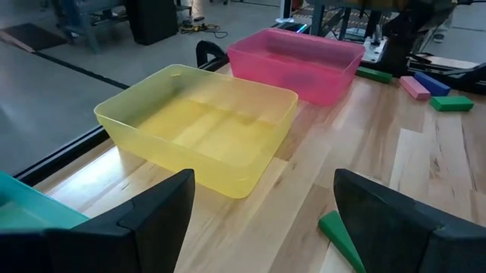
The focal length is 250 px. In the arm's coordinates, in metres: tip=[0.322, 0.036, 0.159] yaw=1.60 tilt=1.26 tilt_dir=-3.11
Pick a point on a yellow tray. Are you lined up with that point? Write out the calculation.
Yellow tray: pixel (199, 124)
Where the gripper would land, going straight down: below the image
Offset right in the image ≈ -0.091 m
Offset up in the image ≈ 0.280 m
Image right, in the arm's axes = (cos(yaw), sin(yaw)) = (cos(1.60), sin(1.60)) = (-0.029, 1.000)
Image up, in the arm's axes = (-sin(yaw), cos(yaw)) = (-1.000, -0.029)
Move = offset right × image right + offset up × image up = -0.091 × (-0.029, 1.000) + 0.280 × (-1.000, -0.029) = (-0.277, -0.099) m
New position = tip + move = (0.322, 0.036) + (-0.277, -0.099) = (0.045, -0.063) m
Distance to move = √((-0.277)² + (-0.099)²) = 0.294 m
Lined up (within 0.02 m)? 0.294 ≥ 0.02, so no
